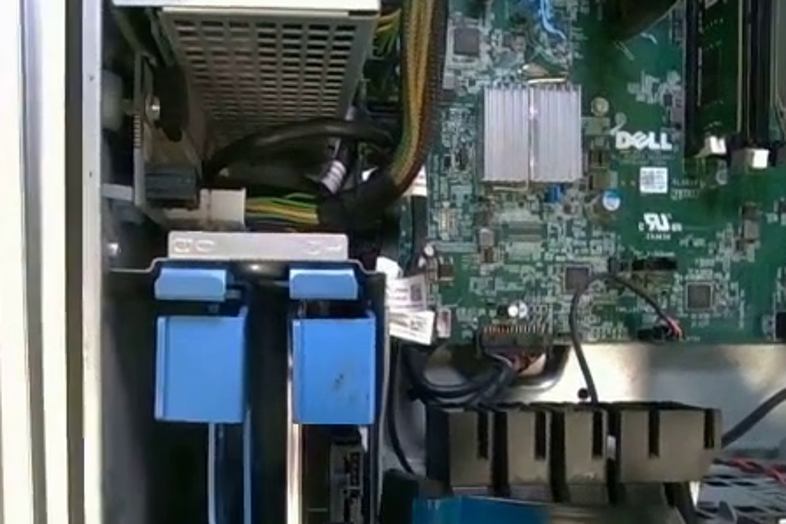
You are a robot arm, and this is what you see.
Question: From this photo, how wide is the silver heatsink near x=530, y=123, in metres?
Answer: 0.044 m.

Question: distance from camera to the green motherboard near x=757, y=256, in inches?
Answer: 12.6 in.

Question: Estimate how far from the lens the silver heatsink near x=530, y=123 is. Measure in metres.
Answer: 0.305 m.

